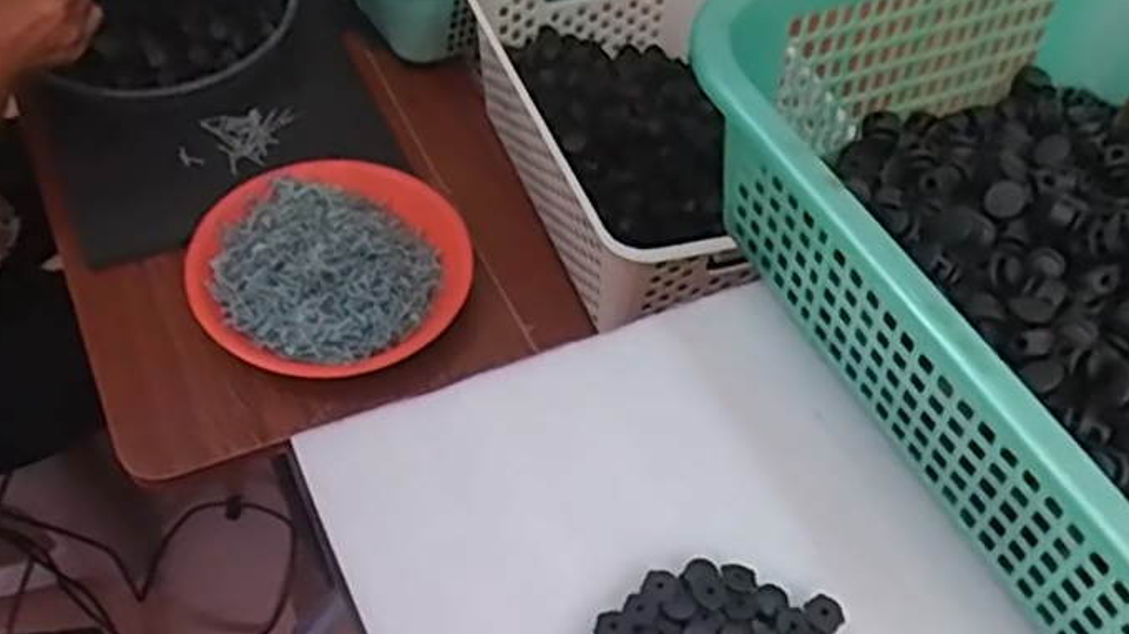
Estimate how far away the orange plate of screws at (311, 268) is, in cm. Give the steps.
Edges: (182, 268), (473, 268)
Real size ≈ 20.7 cm
Apparent size = 473 − 182 = 291 px
Focal length ≈ 1000 px
Distance from the camera = focal length × real size ÷ apparent size = 1000 × 20.7 ÷ 291 = 71.1 cm
